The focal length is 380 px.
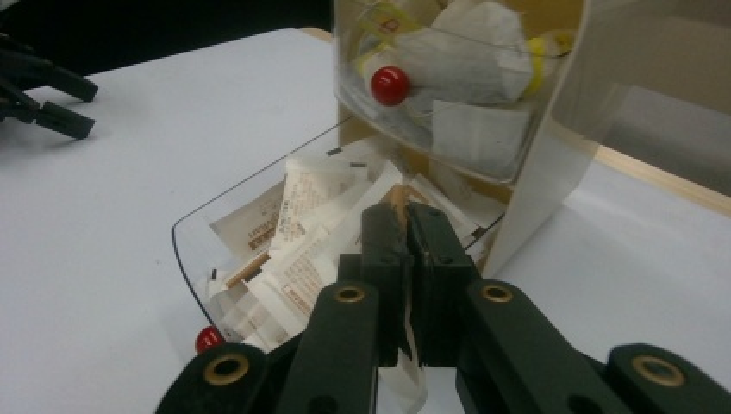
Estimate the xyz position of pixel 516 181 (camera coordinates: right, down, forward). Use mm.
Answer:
(67, -11, 166)

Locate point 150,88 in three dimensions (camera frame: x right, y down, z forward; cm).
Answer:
(-24.9, -13.7, 43.3)

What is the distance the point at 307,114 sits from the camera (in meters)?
0.406

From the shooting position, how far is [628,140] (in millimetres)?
1533

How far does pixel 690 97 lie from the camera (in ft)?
3.744

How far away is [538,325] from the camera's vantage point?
62 millimetres

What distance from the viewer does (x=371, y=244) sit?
8.7 centimetres

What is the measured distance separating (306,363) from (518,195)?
14.4 cm

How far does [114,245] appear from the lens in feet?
0.868

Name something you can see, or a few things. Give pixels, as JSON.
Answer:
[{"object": "paper sachet", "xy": [406, 382]}]

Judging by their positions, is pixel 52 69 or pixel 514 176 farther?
pixel 52 69

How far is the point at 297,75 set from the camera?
473 mm

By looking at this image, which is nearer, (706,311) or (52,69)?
(706,311)

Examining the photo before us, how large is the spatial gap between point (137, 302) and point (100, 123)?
0.240m

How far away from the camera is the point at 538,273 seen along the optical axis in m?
0.262

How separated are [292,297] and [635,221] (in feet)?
0.940

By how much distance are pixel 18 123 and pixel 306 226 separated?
0.370 metres

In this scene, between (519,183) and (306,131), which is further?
(306,131)
